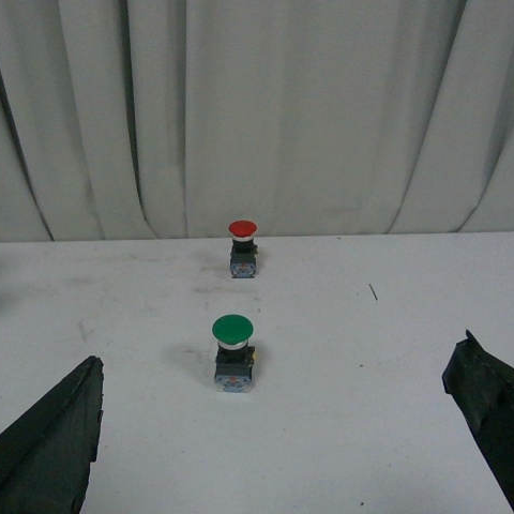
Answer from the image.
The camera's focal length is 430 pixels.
[request] How wide does the green button located at (232,329) measure? Round it. Reply in plain English.
[reply] The width of the green button located at (232,329) is 4 cm.
[request] Please report the distance between the lens and the red button located at (242,229). Round it. Reply in plain English.
[reply] The red button located at (242,229) lies at roughly 57 cm from the camera.
[request] Need depth of the green button located at (232,329) from the camera. Round it. Reply in plain English.
[reply] In camera coordinates, the green button located at (232,329) has a depth of 40 cm.
